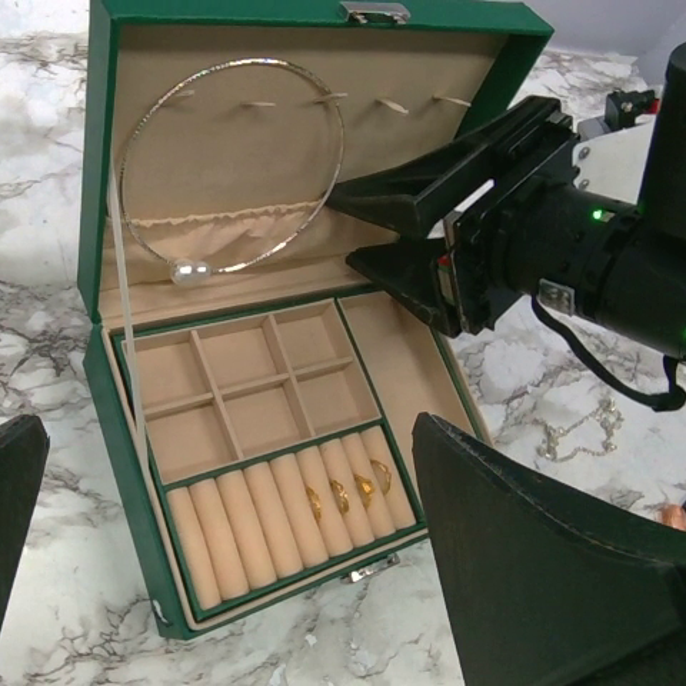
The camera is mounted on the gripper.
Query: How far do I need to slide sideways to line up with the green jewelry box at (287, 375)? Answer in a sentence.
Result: That's 0.027 meters to the right.
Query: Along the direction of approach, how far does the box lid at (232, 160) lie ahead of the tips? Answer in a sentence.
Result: I'd say 0.191 meters.
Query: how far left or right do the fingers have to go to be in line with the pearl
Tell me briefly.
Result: From here, 0.028 meters to the left.
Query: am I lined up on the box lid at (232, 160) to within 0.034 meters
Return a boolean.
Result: False
